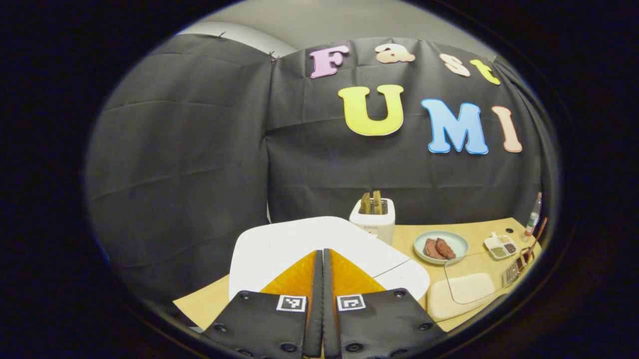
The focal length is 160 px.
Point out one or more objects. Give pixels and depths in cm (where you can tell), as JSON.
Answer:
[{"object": "toaster", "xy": [372, 218], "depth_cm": 41.5}, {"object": "desk", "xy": [479, 232]}, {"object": "rice cooker", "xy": [299, 244]}]

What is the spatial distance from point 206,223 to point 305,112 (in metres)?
0.87

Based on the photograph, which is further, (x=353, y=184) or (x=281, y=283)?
(x=353, y=184)

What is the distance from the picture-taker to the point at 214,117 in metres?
0.64

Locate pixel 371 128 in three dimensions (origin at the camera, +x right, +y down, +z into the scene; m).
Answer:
(0.233, -0.273, 0.674)

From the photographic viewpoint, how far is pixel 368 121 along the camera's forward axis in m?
0.68

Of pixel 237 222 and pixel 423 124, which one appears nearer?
pixel 423 124

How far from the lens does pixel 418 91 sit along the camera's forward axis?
1.788 ft

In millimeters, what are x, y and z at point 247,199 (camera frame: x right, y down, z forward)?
(-436, 123, 873)

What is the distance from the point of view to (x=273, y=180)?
98.6 centimetres

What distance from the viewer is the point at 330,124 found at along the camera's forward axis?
2.539ft

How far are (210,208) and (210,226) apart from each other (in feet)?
0.35

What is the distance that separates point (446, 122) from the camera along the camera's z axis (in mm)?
505

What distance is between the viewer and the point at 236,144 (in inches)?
31.29

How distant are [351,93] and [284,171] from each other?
2.070 feet

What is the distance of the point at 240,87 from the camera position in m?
0.75

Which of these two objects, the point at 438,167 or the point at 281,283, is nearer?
the point at 281,283

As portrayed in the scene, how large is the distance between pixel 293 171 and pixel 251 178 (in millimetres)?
268
